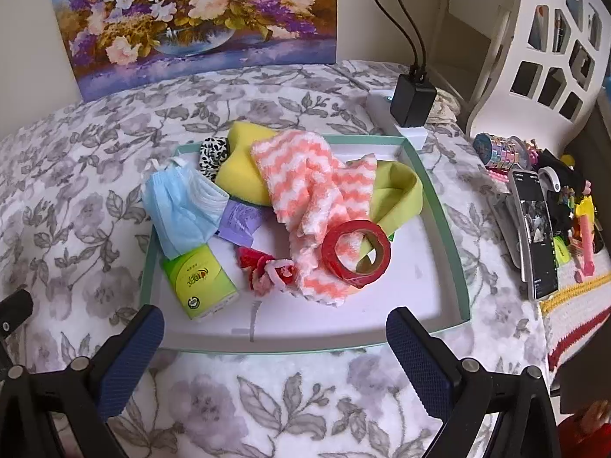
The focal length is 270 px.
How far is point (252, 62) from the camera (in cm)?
46.2
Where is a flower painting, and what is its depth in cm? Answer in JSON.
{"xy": [249, 8], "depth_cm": 37.1}
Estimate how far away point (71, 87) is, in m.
0.481
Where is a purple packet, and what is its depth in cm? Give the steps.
Location: (240, 221)
Edge pixels: (233, 242), (248, 204)
Apparent size = √((248 - 233)² + (242 - 204)²) = 41 px
Physical size ≈ 3.8 cm
Depth = focal length × physical size / apparent size = 270 × 3.8 / 41 = 25.0 cm
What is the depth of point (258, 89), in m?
0.406
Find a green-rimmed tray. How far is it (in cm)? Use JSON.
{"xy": [423, 278], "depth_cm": 23.2}
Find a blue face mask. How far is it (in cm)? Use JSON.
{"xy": [184, 204], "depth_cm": 22.7}
